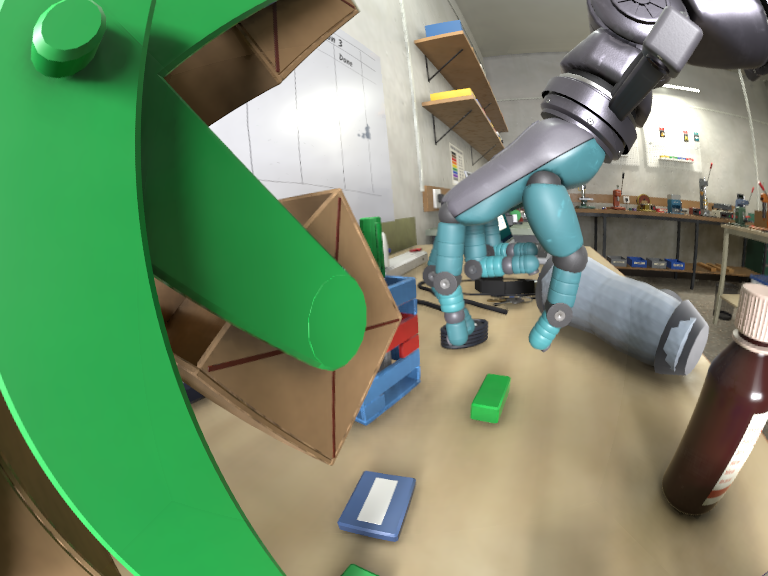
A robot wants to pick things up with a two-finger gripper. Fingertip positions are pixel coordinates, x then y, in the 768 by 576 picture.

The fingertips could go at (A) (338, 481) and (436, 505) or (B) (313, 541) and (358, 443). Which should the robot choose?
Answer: A

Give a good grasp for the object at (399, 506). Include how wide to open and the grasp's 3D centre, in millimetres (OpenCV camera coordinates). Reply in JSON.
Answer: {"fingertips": [[332, 496], [430, 514]], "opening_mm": 53, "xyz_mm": [-2, 111, 133]}

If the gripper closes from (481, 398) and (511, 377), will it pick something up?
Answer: No

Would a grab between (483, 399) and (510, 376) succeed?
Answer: No

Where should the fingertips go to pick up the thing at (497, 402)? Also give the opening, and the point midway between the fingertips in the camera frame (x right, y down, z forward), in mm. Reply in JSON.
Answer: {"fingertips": [[464, 397], [519, 406]], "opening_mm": 42, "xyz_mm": [79, 84, 211]}

